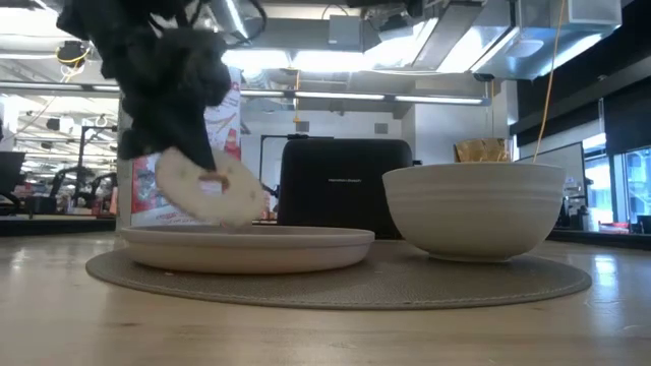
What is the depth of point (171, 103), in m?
0.29
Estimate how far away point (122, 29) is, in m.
0.30
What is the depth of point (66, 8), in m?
0.32
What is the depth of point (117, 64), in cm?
30.4
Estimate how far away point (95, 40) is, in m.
0.31
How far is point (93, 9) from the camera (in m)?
0.31
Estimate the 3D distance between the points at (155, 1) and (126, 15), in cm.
3.0
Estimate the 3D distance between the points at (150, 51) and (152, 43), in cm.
0.8
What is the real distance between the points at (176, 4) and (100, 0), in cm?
6.6
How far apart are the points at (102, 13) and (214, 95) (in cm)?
12.1
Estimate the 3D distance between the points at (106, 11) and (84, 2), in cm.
2.2
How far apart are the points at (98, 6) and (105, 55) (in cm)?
4.5
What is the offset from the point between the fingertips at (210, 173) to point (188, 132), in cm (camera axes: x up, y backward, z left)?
3.8, 1.3, 1.6
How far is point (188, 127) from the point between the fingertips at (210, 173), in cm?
4.7
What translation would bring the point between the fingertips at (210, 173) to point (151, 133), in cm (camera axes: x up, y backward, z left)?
3.7, 0.9, 5.3
